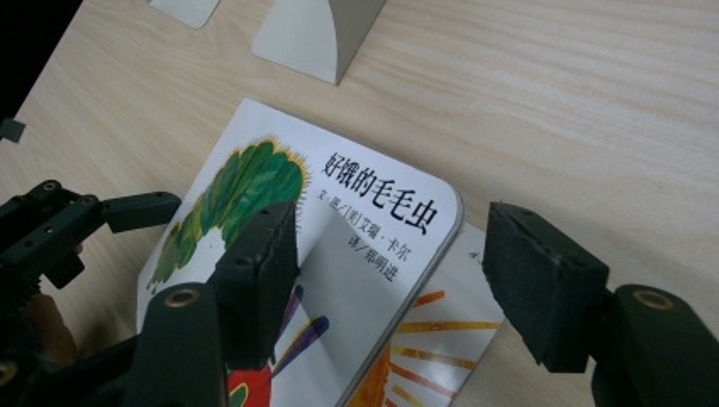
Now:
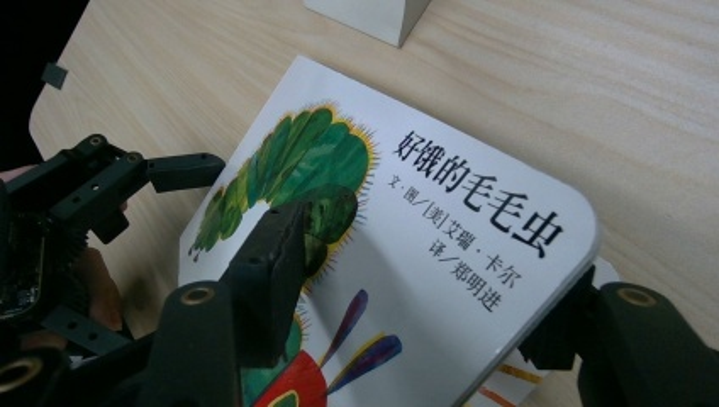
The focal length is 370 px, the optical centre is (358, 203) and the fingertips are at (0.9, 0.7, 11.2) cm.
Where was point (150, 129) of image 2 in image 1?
[109, 174]
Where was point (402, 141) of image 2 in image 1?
[328, 161]
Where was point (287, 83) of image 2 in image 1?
[236, 123]
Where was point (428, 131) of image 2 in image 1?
[347, 151]
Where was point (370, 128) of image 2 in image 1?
[303, 153]
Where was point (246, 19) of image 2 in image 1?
[200, 68]
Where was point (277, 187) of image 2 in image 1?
[228, 213]
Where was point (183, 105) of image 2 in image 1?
[142, 149]
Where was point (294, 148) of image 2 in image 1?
[242, 178]
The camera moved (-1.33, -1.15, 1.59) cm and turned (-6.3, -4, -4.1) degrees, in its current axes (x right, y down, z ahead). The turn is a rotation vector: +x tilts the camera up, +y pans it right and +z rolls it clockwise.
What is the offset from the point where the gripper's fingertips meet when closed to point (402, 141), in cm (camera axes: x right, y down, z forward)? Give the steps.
In image 1: (328, 161)
Lens distortion: small
With the camera's turn undone = (328, 161) rotated by (6.3, 4, 4.1) degrees = (358, 118)
Disparity in x = 358 - 402 = -44 px
Pixels from centre = 358 - 358 = 0 px
Depth = (focal length × move right - pixels from centre × move ahead) / disparity = (370 × (-1.33) - 0 × 1.59) / (-44) = (-492.1 - 0) / (-44) = -492.1 / (-44) = 11.2 cm
Right of the camera = (x - centre x) × depth / focal length = (402 - 358) × 11.2 / 370 = 1.3 cm
Down from the camera = (y - centre y) × depth / focal length = (141 - 203) × 11.2 / 370 = -1.9 cm
Offset = (right, down, depth) - fingertips = (1.3, -1.9, 11.2) - (0.9, 0.7, 11.2) = (0.4, -2.6, 0.0) cm
Would closing now pinch that exact spot? no
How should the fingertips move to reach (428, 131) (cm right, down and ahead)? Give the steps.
In image 1: (347, 151)
Lens distortion: small
With the camera's turn undone = (347, 151) rotated by (6.3, 4, 4.1) degrees = (378, 109)
Disparity in x = 378 - 428 = -50 px
Pixels from centre = 378 - 358 = 20 px
Depth = (focal length × move right - pixels from centre × move ahead) / disparity = (370 × (-1.33) - 20 × 1.59) / (-50) = (-492.1 - 31.8) / (-50) = -523.9 / (-50) = 10.5 cm
Right of the camera = (x - centre x) × depth / focal length = (428 - 358) × 10.5 / 370 = 2.0 cm
Down from the camera = (y - centre y) × depth / focal length = (131 - 203) × 10.5 / 370 = -2.0 cm
Offset = (right, down, depth) - fingertips = (2.0, -2.0, 10.5) - (0.9, 0.7, 11.2) = (1.1, -2.7, -0.7) cm
Would closing now pinch that exact spot? no
